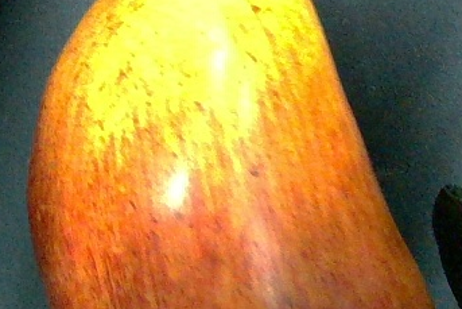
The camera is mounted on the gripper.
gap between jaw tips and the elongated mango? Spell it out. three centimetres
